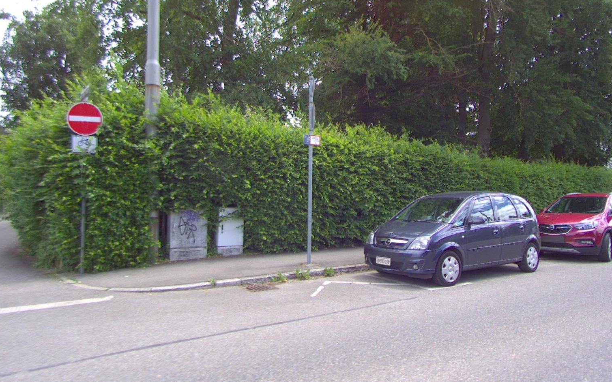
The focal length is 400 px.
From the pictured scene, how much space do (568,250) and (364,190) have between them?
5.88m

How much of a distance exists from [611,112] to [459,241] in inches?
932

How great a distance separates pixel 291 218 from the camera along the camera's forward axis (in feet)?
31.2

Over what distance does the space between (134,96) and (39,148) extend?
2.08 metres

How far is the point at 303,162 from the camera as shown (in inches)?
379

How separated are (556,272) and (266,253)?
5773 mm

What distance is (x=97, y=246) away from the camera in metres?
7.39

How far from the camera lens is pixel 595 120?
806 inches

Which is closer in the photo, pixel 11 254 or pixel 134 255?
pixel 134 255

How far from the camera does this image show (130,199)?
7.80 m

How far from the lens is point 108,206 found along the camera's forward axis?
296 inches

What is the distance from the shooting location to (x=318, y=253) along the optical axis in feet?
29.9

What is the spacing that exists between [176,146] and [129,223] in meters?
1.76

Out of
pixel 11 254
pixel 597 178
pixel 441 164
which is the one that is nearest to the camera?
pixel 11 254

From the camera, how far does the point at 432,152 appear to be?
40.0 ft

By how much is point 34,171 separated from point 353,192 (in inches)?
279

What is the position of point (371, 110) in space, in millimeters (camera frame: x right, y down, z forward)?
(3504, -4150, 21360)

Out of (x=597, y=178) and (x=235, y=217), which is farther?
(x=597, y=178)

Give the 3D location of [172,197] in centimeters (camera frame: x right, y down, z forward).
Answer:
(-278, 14, 822)

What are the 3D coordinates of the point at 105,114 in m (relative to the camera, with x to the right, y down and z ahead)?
(-3.87, -1.43, 7.61)

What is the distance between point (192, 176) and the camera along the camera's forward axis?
8374mm

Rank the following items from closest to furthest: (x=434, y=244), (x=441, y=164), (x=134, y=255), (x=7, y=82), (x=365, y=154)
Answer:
1. (x=434, y=244)
2. (x=134, y=255)
3. (x=365, y=154)
4. (x=441, y=164)
5. (x=7, y=82)
